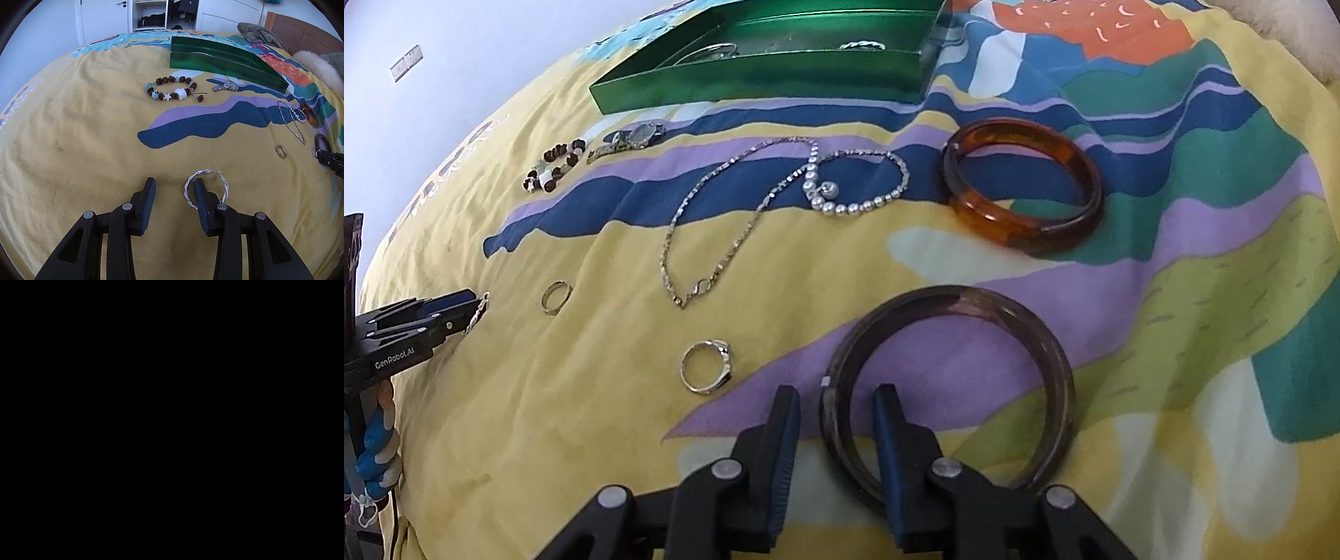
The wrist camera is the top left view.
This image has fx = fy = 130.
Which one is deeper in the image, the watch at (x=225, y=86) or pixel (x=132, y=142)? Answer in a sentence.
Of pixel (x=132, y=142) and the watch at (x=225, y=86), the camera is farther from the watch at (x=225, y=86).
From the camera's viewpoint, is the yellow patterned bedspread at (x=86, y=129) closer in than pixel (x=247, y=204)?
No.
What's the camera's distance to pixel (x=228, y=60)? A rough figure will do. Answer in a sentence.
The z-distance from the camera to pixel (x=228, y=60) is 20 cm.
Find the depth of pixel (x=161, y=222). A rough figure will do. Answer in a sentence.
From the viewpoint of this photo, pixel (x=161, y=222) is 9 cm away.
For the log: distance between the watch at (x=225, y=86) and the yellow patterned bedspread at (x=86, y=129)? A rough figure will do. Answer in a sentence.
Measured point to point, the watch at (x=225, y=86) and the yellow patterned bedspread at (x=86, y=129) are 21 cm apart.
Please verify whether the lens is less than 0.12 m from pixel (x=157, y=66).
No.
